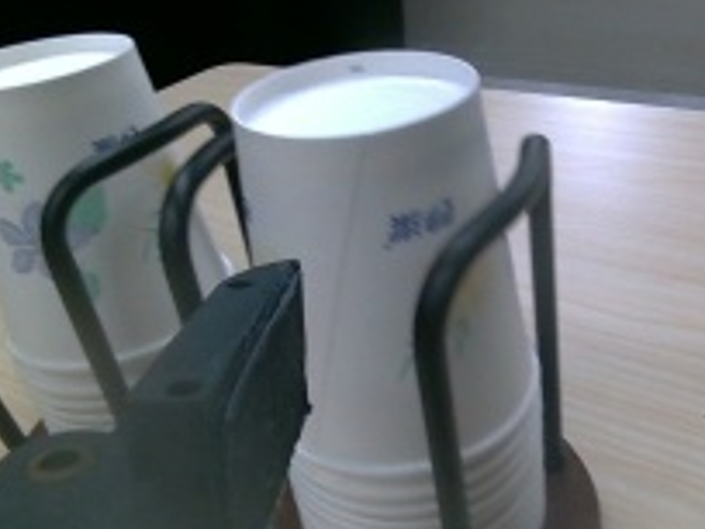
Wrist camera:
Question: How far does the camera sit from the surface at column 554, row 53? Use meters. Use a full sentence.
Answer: The scene depth at the surface at column 554, row 53 is 1.608 m.

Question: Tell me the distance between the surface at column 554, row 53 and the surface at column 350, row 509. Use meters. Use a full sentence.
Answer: The actual distance between the surface at column 554, row 53 and the surface at column 350, row 509 is close to 1.580 m.

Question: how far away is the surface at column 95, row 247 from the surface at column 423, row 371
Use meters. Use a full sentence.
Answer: The vector from the surface at column 423, row 371 to the surface at column 95, row 247 has a length of 0.113 m.

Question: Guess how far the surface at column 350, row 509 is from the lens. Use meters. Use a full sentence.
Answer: From the lens, the surface at column 350, row 509 is about 0.185 m away.

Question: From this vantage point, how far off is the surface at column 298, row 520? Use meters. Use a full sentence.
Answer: Seen from the camera, the surface at column 298, row 520 lies at a depth of 0.234 m.

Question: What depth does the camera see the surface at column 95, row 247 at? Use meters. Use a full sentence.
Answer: The camera is separated from the surface at column 95, row 247 by 0.211 m.

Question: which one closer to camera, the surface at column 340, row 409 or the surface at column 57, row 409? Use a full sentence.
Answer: When the surface at column 340, row 409 and the surface at column 57, row 409 are compared by distance to the camera, the closer is the surface at column 340, row 409.

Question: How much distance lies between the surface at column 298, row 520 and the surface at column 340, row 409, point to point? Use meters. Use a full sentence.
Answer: The surface at column 298, row 520 and the surface at column 340, row 409 sit about 0.080 m from each other.

